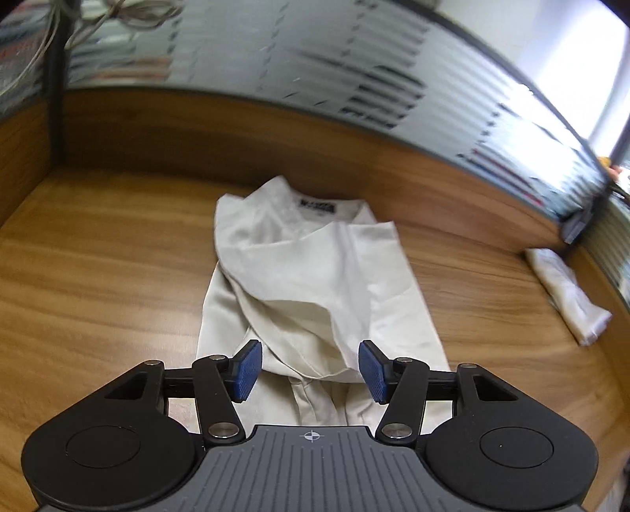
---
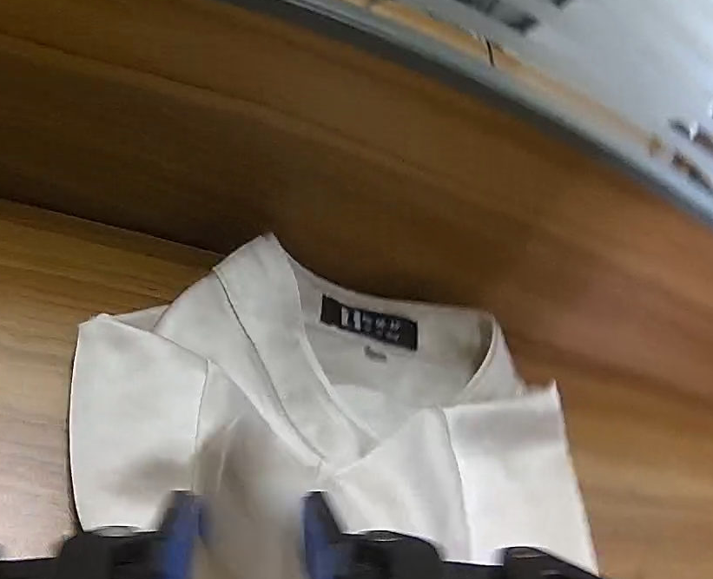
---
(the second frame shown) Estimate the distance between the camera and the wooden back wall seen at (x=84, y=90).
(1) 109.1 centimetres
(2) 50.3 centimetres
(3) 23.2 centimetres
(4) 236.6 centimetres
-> (3) 23.2 centimetres
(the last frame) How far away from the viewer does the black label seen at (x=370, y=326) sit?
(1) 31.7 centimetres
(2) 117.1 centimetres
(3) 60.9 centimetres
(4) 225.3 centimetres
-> (1) 31.7 centimetres
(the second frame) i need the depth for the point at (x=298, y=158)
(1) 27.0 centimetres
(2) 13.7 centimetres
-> (1) 27.0 centimetres
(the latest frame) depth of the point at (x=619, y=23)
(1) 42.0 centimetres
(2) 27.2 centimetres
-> (2) 27.2 centimetres
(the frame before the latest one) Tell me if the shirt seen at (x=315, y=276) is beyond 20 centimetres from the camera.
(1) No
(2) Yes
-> (2) Yes
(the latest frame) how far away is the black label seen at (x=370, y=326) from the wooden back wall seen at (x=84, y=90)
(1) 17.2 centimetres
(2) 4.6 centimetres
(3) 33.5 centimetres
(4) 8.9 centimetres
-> (1) 17.2 centimetres
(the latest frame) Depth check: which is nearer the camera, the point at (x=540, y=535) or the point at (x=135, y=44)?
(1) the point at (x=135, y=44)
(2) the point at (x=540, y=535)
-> (1) the point at (x=135, y=44)
